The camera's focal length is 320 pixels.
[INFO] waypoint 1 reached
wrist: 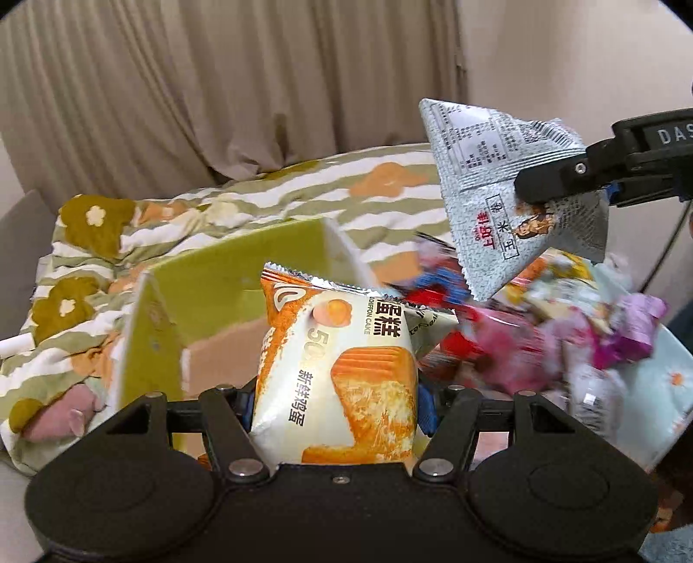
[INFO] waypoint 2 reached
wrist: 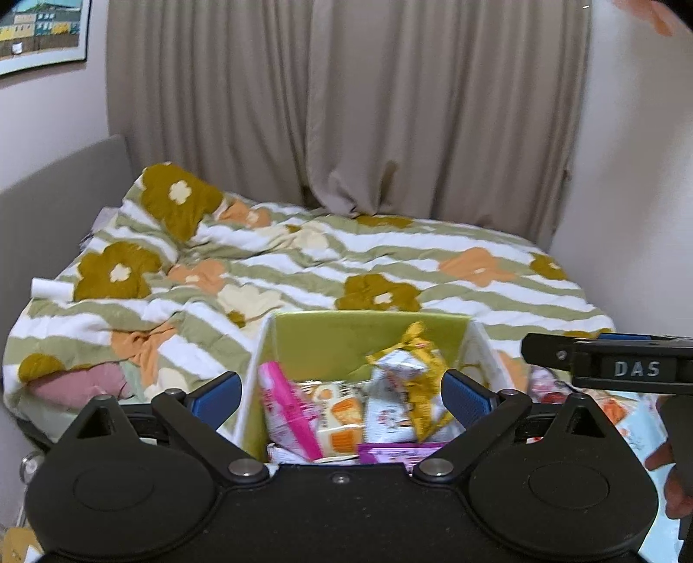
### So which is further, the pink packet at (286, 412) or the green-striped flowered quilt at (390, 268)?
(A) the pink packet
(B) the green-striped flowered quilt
(B) the green-striped flowered quilt

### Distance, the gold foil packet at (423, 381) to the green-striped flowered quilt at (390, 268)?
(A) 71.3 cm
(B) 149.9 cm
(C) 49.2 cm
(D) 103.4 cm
(A) 71.3 cm

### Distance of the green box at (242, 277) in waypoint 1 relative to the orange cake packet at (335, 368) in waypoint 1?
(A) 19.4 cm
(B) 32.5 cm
(B) 32.5 cm

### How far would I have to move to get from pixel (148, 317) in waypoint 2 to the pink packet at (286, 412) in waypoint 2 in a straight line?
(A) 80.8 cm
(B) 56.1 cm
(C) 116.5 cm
(B) 56.1 cm

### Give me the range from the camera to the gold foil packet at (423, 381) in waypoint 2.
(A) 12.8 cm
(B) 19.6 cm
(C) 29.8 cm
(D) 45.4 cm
(C) 29.8 cm

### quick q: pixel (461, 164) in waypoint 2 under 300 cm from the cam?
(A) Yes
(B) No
(A) Yes

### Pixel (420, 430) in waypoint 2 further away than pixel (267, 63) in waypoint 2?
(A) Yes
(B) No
(B) No

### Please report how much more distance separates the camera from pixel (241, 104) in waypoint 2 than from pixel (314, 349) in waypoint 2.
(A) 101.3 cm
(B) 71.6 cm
(B) 71.6 cm

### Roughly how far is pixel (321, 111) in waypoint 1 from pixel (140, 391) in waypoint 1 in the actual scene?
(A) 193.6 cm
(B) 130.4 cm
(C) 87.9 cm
(B) 130.4 cm

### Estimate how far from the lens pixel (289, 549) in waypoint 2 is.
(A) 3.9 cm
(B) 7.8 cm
(A) 3.9 cm

